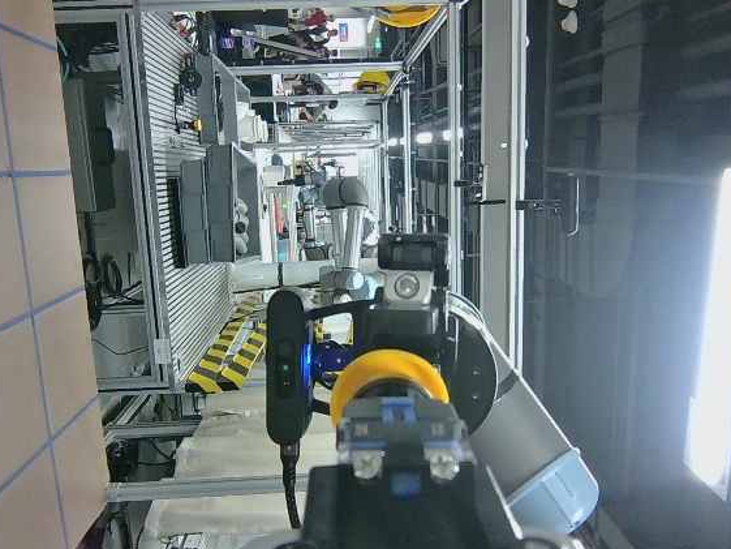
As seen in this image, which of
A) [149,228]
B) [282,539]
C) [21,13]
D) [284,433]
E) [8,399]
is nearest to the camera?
[282,539]

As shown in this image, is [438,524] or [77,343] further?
[77,343]

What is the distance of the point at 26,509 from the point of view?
940 millimetres

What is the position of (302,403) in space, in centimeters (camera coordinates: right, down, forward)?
(-3.4, 7.1, 33.2)

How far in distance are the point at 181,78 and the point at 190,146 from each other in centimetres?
22.7

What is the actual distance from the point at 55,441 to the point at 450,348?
954mm

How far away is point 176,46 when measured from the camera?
2.06 metres

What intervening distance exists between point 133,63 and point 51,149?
0.72m

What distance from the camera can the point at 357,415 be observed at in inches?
6.40

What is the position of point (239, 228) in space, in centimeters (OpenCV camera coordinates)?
(-43.2, -15.6, 207.7)

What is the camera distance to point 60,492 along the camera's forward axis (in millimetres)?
1041

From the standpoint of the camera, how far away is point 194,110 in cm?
223.8

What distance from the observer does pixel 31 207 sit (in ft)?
3.33

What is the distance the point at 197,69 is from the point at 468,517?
2398 mm

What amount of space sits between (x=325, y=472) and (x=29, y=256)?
1016mm

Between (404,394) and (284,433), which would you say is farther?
(284,433)

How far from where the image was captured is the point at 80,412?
1128 mm

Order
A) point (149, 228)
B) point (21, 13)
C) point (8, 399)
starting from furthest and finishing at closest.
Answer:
point (149, 228), point (21, 13), point (8, 399)

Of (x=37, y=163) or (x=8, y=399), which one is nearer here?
(x=8, y=399)

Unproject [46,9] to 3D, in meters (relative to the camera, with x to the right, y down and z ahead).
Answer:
(-0.588, -0.487, 1.114)

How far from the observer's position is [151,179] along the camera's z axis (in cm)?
172.5

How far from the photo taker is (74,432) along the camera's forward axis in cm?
109.9
